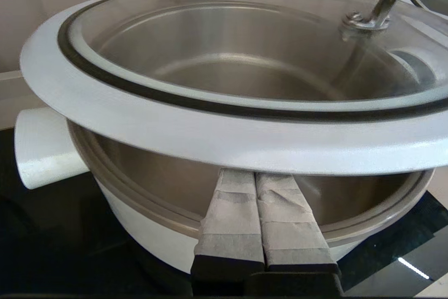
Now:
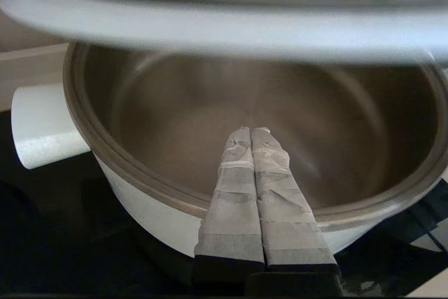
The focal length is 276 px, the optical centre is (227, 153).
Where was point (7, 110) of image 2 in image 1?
[10, 128]
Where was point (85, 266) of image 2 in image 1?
[82, 282]
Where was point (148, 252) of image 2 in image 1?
[144, 268]
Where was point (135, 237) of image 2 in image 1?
[132, 254]
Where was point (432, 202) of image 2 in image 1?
[420, 216]
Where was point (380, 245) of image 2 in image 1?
[370, 259]
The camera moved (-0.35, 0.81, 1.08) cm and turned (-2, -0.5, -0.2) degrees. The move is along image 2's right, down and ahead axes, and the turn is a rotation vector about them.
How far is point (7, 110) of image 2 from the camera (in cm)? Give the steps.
Match in image 1: (10, 128)
Lens distortion: small
Without the rotation = (10, 128) rotated by (2, 0.5, 0.2) degrees = (13, 118)
Disparity in y = 118 - 110 = 8 px, too small to triangulate
Depth by eye ≈ 32.0 cm
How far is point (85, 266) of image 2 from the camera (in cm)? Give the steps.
Match in image 1: (82, 282)
Lens distortion: small
Without the rotation = (82, 282) rotated by (2, 0.5, 0.2) degrees = (87, 269)
Disparity in y = 269 - 266 = 3 px, too small to triangulate
Depth by eye ≈ 22.7 cm
